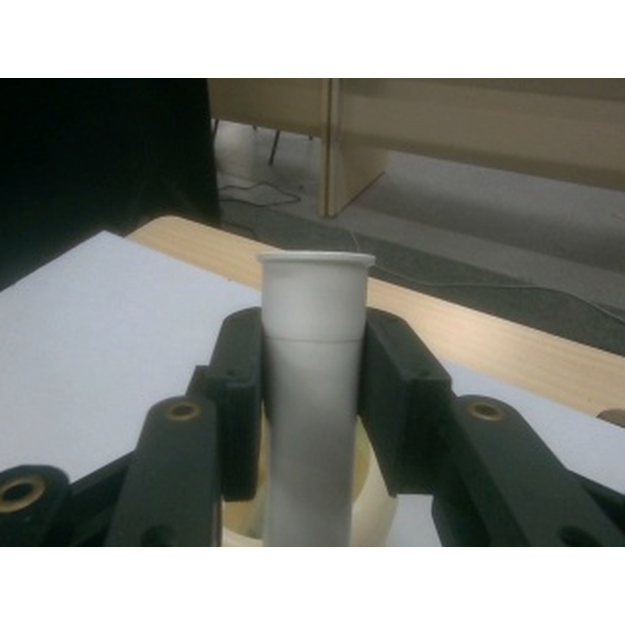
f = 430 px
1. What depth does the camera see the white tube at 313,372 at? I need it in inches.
3.1
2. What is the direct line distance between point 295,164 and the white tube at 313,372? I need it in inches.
93.0
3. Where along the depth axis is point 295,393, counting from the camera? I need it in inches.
3.2
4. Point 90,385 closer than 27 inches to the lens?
yes
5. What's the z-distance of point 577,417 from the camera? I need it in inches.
12.2
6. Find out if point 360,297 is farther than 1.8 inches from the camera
yes
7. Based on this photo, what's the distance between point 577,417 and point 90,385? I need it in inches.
14.1
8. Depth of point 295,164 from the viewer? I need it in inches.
90.4
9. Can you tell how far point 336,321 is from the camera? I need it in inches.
3.0
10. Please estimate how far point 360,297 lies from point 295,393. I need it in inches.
0.9
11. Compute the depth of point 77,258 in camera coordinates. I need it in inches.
17.8
